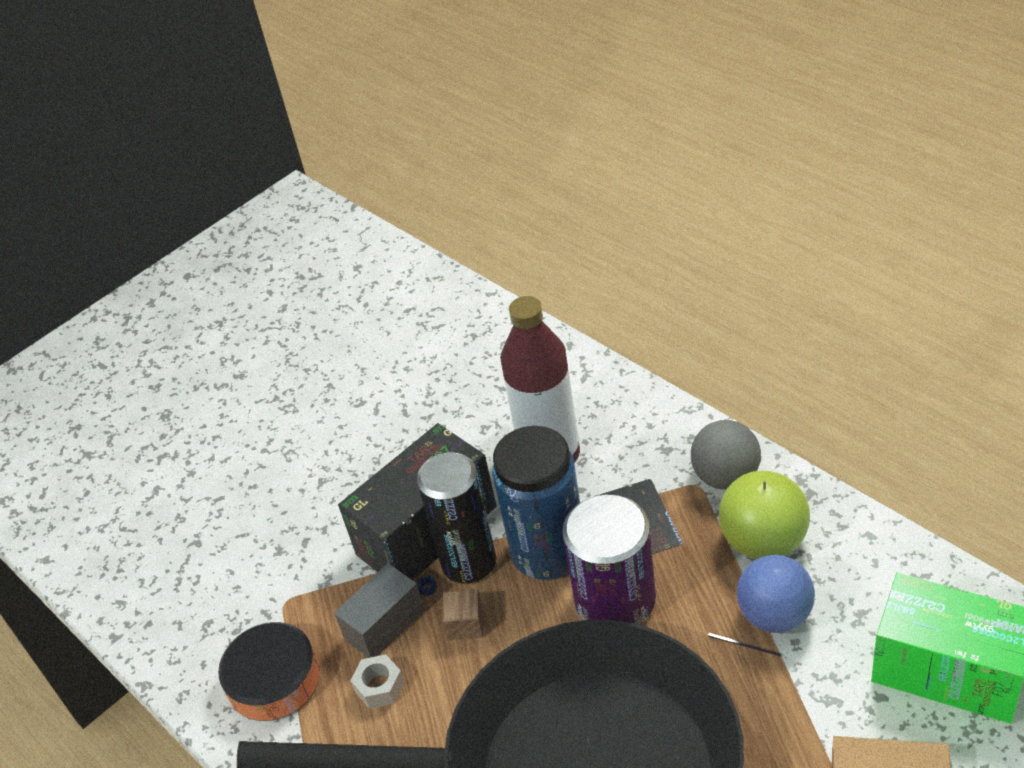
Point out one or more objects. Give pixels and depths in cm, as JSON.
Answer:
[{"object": "box", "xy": [398, 506], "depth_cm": 122.9}, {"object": "bottle", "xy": [538, 374], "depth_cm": 123.6}]

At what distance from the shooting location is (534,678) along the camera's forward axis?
1.162m

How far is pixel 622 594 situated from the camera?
45.48 inches

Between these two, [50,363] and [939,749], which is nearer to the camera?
[939,749]

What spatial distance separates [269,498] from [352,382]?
0.171 meters

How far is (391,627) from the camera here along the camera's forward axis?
1212 millimetres

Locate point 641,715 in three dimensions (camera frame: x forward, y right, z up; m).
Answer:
(1.134, 0.109, -0.279)

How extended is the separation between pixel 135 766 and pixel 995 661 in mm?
1273

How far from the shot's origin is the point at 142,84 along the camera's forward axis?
60.19 inches

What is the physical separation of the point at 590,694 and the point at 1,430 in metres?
0.744

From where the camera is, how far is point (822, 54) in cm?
286.8

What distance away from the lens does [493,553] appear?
1253 mm

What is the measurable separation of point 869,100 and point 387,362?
1620 millimetres

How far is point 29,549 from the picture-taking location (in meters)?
1.359

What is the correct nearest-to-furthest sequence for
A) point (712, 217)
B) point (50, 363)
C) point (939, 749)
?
point (939, 749) < point (50, 363) < point (712, 217)

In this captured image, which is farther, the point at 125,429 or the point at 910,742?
the point at 125,429

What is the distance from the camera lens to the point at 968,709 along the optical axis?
3.608 feet

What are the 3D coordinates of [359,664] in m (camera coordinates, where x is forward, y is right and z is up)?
(1.187, -0.135, -0.247)
